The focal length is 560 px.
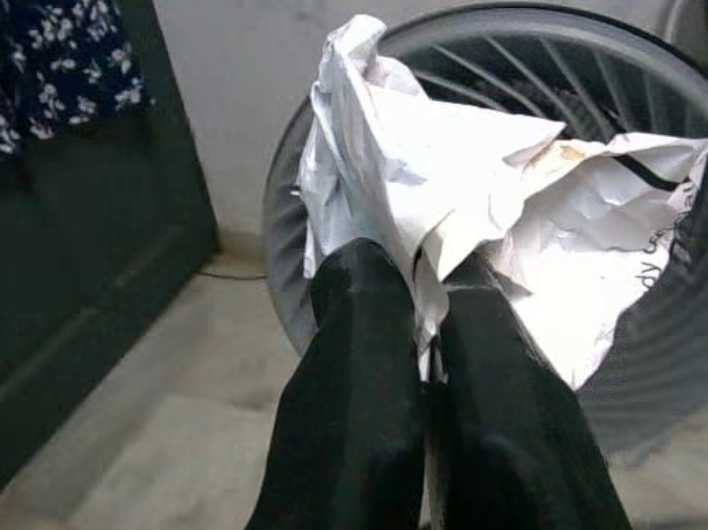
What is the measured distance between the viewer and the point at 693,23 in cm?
81.9

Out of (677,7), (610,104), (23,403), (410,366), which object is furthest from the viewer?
(23,403)

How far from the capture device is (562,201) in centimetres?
10.0

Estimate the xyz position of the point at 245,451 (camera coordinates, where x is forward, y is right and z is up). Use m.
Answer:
(1.000, -0.192, -0.328)

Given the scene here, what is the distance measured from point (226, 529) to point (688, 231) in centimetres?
84.4

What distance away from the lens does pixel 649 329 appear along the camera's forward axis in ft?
0.942

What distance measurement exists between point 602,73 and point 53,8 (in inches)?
37.26

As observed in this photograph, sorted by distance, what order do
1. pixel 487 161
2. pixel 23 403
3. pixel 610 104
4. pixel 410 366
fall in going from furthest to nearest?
pixel 23 403 > pixel 610 104 > pixel 487 161 > pixel 410 366

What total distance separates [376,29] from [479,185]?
46 mm

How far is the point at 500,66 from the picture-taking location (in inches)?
10.10

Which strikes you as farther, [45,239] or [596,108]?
[45,239]

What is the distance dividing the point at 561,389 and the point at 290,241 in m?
0.264

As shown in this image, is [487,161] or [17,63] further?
[17,63]

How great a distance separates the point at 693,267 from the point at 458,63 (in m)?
0.151

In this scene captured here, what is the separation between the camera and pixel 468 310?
0.217 feet

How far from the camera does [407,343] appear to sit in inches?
2.50

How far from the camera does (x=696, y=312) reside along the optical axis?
27.5 cm

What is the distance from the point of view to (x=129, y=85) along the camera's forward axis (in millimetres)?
1006

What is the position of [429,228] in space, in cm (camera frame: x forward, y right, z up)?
(7.4, 1.0, 0.5)

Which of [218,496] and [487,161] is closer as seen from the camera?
[487,161]

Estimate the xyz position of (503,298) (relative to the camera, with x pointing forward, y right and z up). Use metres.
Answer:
(0.068, 0.018, -0.004)

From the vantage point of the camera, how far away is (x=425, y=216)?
7.5 centimetres

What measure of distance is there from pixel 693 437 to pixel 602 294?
1.019m
